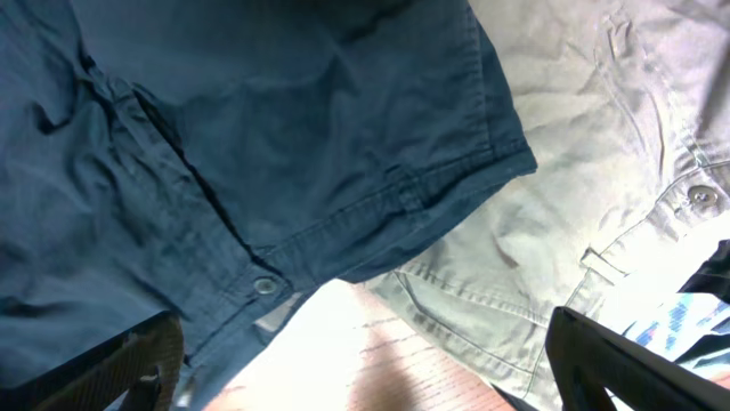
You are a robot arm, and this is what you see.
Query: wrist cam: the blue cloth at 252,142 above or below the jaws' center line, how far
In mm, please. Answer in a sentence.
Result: Nudge it 12 millimeters up.
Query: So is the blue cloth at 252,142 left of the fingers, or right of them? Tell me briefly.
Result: From what I can see, left.
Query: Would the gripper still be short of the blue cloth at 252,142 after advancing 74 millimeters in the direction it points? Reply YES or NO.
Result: YES.
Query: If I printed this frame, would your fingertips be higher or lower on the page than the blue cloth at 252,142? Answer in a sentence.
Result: In the frame, the fingertips appear lower than the blue cloth at 252,142.
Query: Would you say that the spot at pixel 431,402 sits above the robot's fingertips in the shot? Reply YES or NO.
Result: NO.
